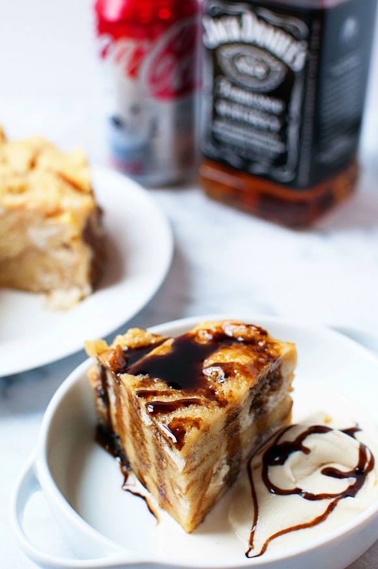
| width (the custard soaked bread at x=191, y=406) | 90 mm. |
